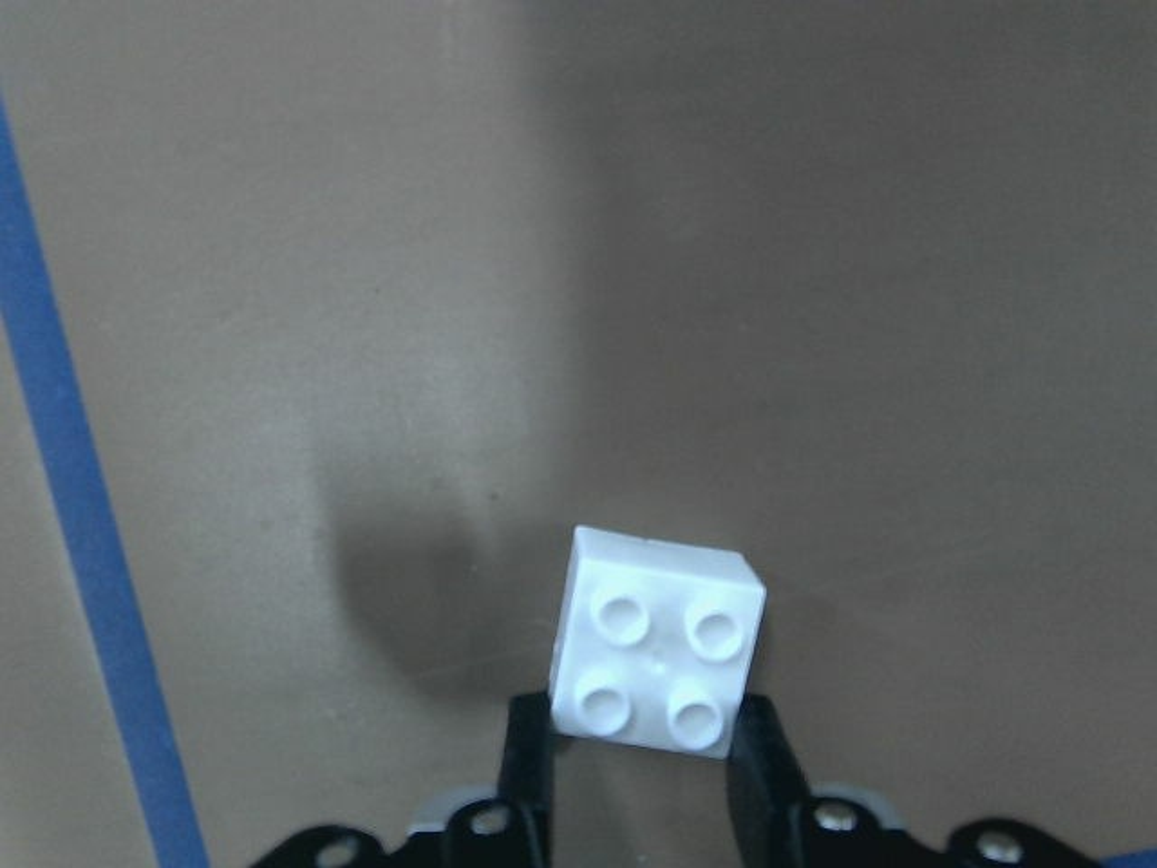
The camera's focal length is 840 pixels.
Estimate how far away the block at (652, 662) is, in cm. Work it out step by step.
Actual size ≈ 3.7 cm
Opposite edges: (639, 744), (673, 543)
Apparent size = √((673 - 639)² + (744 - 543)²) = 204 px
Distance = focal length × actual size / apparent size = 840 × 3.7 / 204 = 15.2 cm
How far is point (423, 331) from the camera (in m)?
0.156
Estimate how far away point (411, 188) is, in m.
0.151
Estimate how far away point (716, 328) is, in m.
0.157
